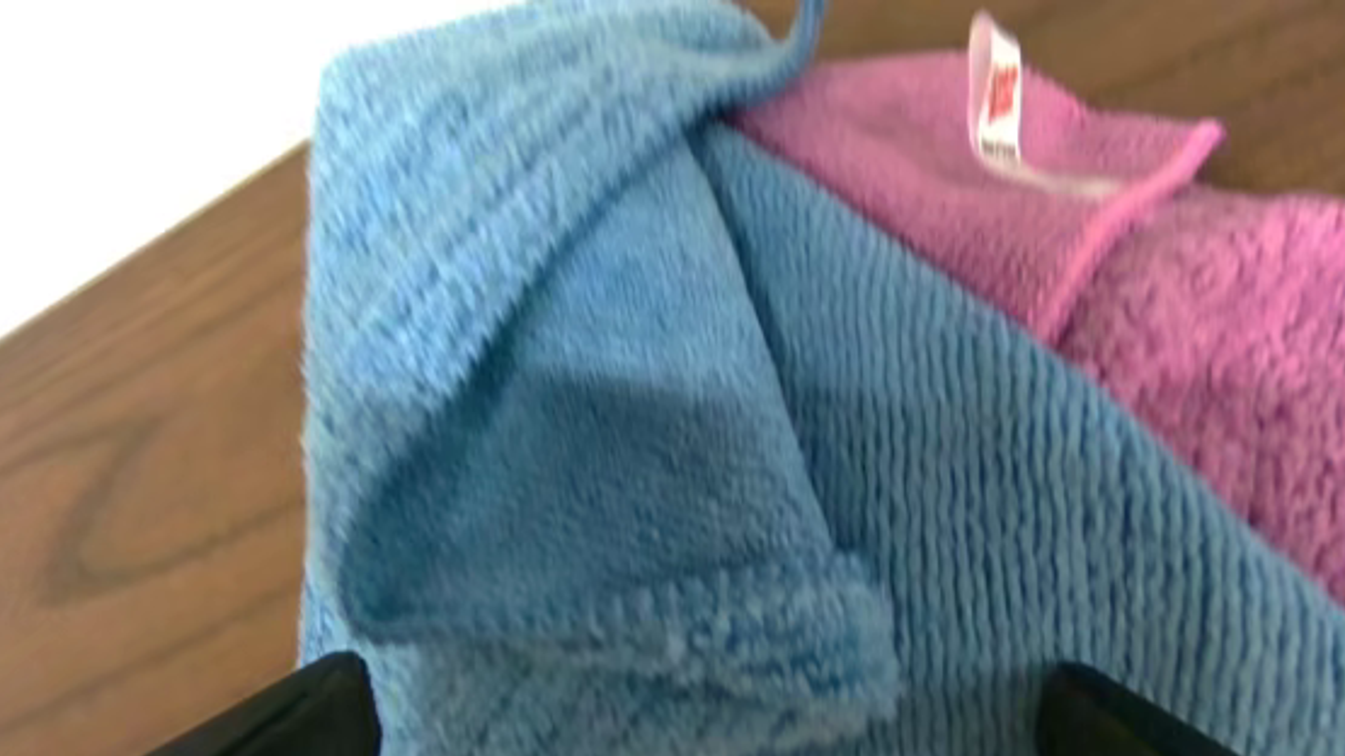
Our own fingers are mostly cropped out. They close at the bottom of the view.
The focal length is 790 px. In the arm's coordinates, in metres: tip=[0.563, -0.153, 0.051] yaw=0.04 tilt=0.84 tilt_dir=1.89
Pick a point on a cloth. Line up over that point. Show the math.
Cloth: pixel (737, 512)
Where the gripper would land: (702, 721)
Offset right in the picture: about 0.006 m
Offset up in the picture: about 0.024 m
Picture right, in the arm's axes = (cos(yaw), sin(yaw)) = (cos(0.04), sin(0.04)) = (0.999, 0.040)
Picture up, in the arm's axes = (-sin(yaw), cos(yaw)) = (-0.040, 0.999)
Move = offset right * picture right + offset up * picture up = 0.006 * (0.999, 0.040) + 0.024 * (-0.040, 0.999) = (0.005, 0.024) m
Target = tip + move = (0.563, -0.153) + (0.005, 0.024) = (0.568, -0.129) m
Distance to move = sqrt(0.005^2 + 0.024^2) = 0.025 m
Lined up to begin with (within 0.02 m)? 0.025 >= 0.02, so no
